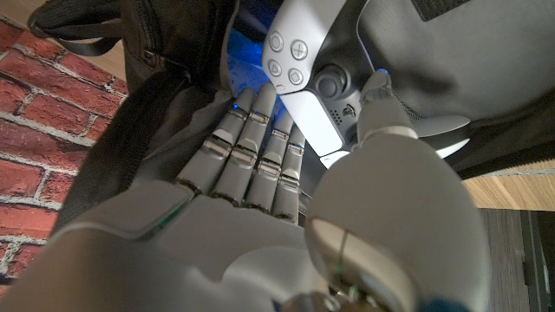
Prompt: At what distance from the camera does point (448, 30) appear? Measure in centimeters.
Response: 14

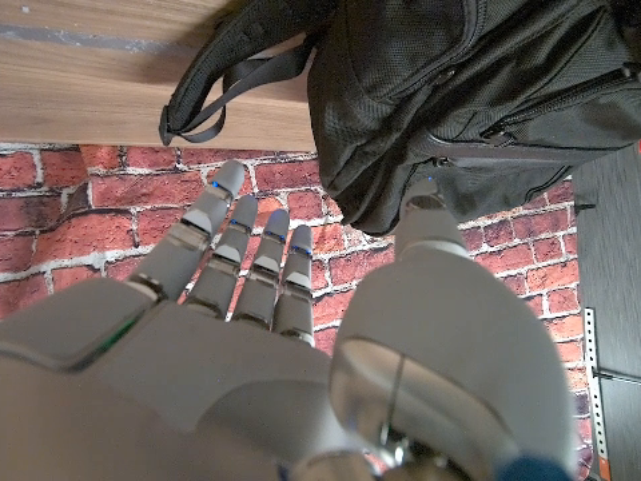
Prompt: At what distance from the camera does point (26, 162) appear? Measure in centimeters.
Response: 46

